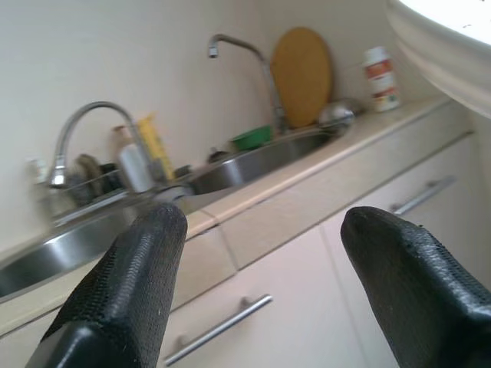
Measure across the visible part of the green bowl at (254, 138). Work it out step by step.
True size ≈ 11.8 cm
Edges: (236, 146), (272, 132)
Apparent size = √((272 - 236)² + (146 - 132)²) = 39 px
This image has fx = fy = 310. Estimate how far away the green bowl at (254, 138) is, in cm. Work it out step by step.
Distance = focal length · true size / apparent size = 310 · 11.8 / 39 = 93.8 cm
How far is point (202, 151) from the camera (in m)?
0.983
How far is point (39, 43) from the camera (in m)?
0.809
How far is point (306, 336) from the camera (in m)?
0.480
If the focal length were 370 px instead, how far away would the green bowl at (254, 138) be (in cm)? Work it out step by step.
Distance = focal length · true size / apparent size = 370 · 11.8 / 39 = 111.9 cm
